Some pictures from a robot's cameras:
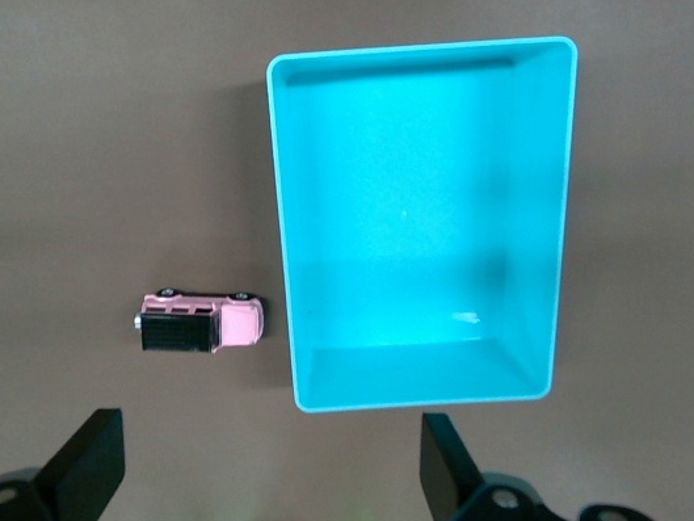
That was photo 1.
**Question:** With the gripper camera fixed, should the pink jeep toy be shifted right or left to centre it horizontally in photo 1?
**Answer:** Right

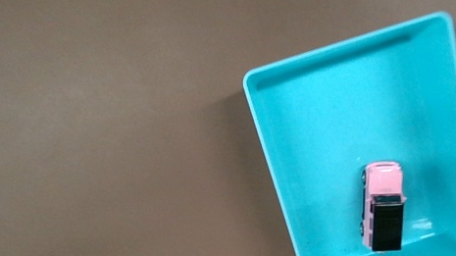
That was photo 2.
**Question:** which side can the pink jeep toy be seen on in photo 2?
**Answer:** Right

